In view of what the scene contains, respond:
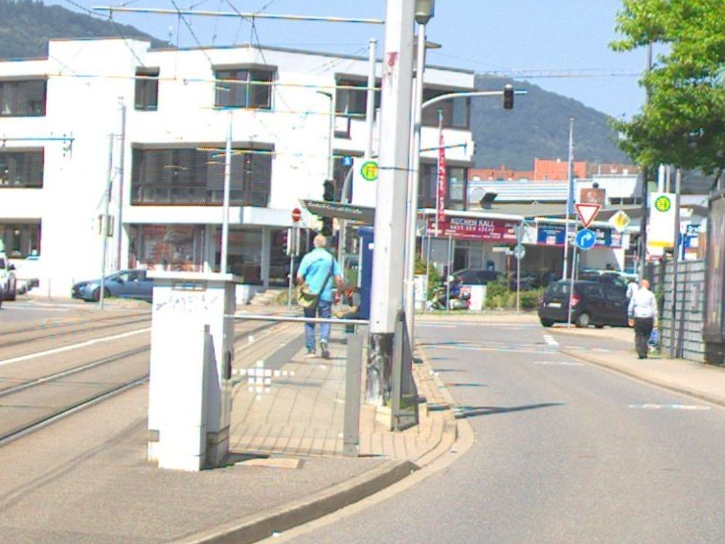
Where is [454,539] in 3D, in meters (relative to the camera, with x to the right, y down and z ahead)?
(0.53, 1.54, 18.96)

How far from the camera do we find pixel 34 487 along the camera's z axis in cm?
1980

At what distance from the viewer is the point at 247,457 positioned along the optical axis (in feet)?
76.4

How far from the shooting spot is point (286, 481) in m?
22.0

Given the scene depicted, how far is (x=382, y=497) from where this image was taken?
2213 cm

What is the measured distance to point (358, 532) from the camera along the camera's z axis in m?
19.4

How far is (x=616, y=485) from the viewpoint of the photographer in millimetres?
23882

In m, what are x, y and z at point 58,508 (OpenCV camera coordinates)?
(-1.70, 1.32, 18.47)

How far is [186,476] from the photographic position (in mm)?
21593

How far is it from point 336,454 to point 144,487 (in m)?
4.01

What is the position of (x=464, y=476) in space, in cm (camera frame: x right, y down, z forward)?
(75, 150, 2425)

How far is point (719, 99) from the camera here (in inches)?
2794

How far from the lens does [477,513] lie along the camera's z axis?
21075mm
